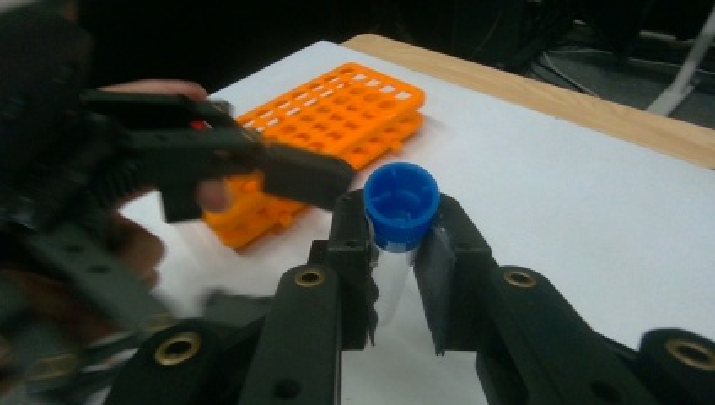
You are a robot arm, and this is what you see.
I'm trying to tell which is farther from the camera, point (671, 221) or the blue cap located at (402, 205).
Point (671, 221)

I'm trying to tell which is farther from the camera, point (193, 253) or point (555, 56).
Point (555, 56)

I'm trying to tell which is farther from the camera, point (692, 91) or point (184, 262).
Point (692, 91)

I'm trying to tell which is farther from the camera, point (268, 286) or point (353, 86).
Point (353, 86)

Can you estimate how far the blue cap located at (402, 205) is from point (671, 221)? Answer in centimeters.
Approx. 31.0 centimeters

